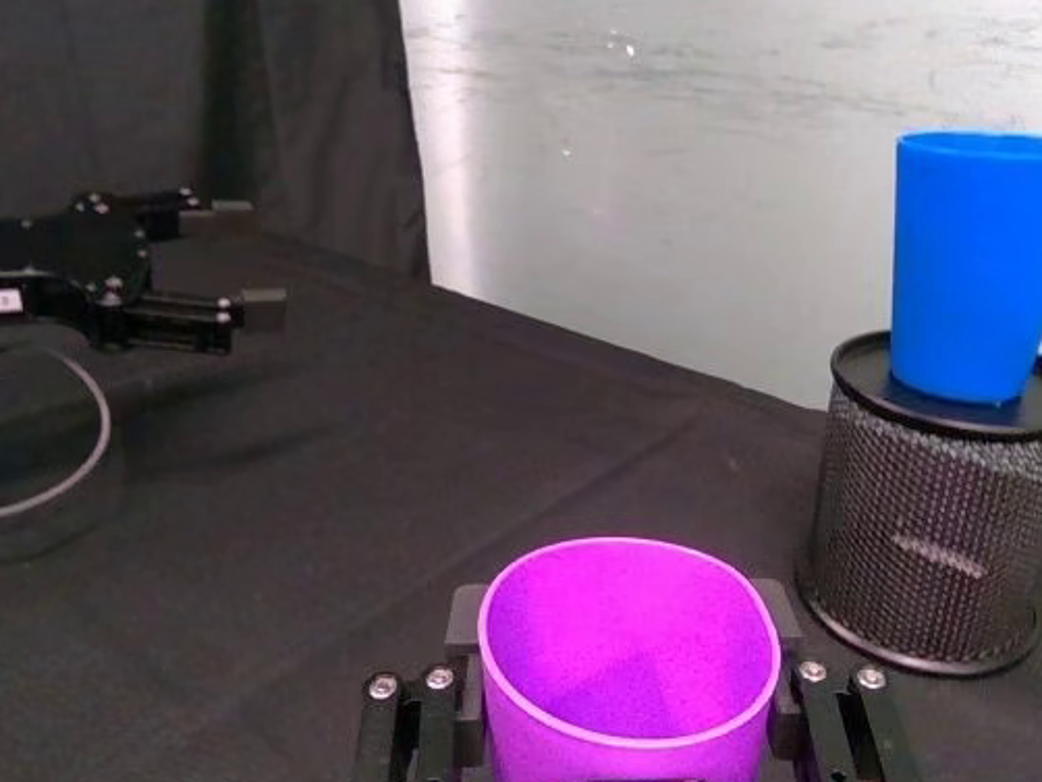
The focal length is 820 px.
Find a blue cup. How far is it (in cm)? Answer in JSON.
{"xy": [991, 262], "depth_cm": 24.7}
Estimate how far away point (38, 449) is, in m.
0.422
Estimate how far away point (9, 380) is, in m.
0.496
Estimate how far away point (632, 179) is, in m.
0.878
